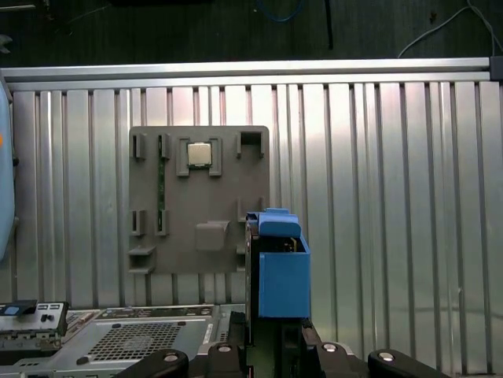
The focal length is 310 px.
> How wide is the small chip, for grasping purposes (centimeters)?
3.3 cm
> Checking: how far is the small chip from my camera right now (centimeters)?
44.4 cm
> What's the z-distance of the disk from the camera (centimeters)?
12.0 cm
